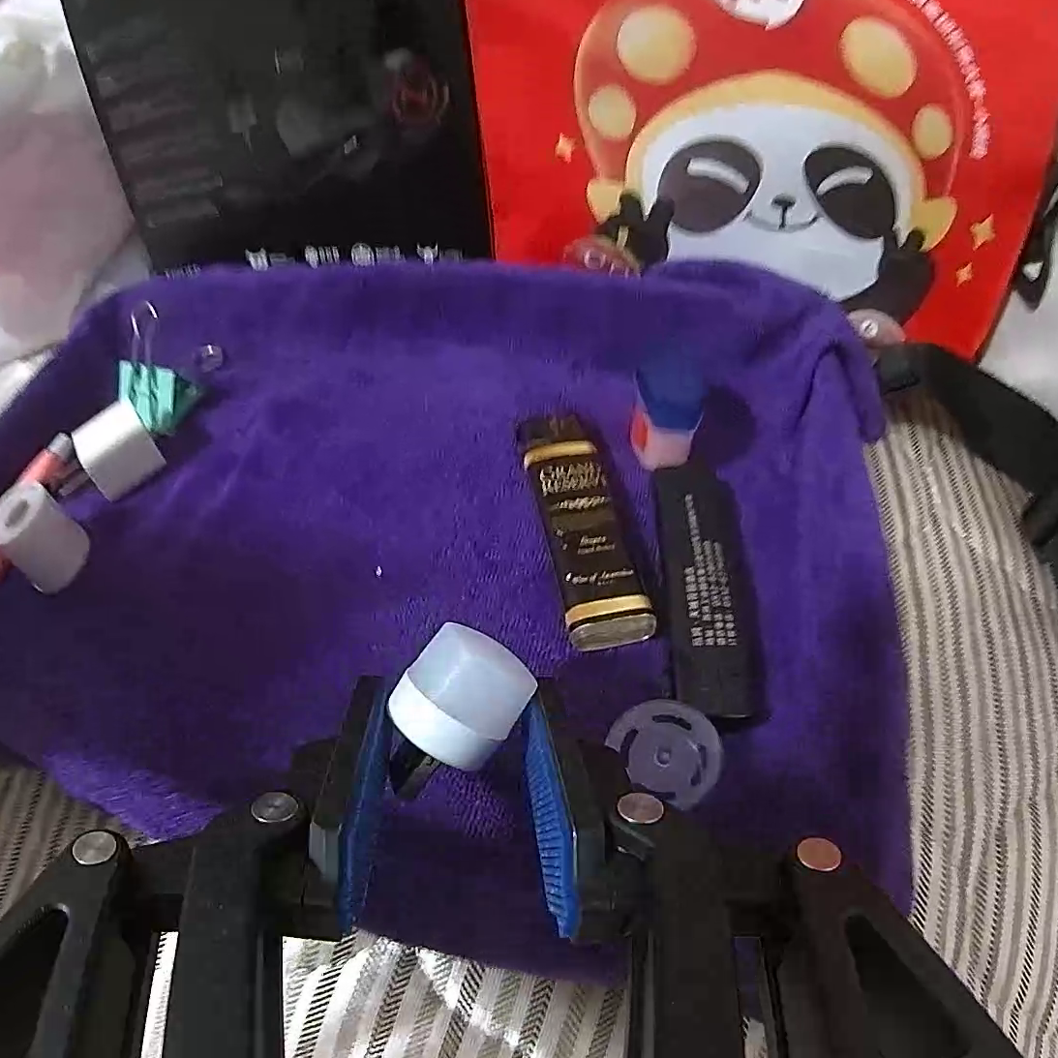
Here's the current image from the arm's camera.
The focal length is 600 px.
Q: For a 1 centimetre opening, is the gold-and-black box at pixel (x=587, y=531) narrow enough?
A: no
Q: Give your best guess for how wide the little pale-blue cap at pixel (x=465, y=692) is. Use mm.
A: 22 millimetres
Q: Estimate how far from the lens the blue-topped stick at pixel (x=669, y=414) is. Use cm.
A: 15.7 centimetres
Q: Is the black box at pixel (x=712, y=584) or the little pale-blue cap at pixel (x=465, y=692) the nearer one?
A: the little pale-blue cap
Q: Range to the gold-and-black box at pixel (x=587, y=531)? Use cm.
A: 15.9 centimetres
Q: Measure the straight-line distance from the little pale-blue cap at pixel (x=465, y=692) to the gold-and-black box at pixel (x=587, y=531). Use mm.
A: 72 millimetres
